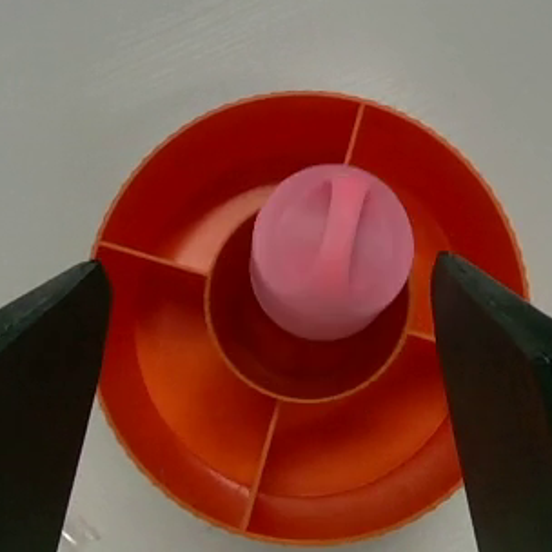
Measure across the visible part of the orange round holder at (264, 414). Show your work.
Real size ≈ 14.8 cm
Edges: (220, 525), (370, 102)
Size in the image = √((370 − 220)² + (525 − 102)²) = 449 px
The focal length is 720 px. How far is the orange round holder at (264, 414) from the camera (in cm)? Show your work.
Distance from the camera = focal length × real size / size in the image = 720 × 14.8 / 449 = 23.7 cm
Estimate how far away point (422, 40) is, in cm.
36.0
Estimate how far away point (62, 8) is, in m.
0.366
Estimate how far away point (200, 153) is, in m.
0.264
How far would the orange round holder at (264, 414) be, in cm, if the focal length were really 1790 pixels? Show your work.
Distance from the camera = focal length × real size / size in the image = 1790 × 14.8 / 449 = 59.0 cm
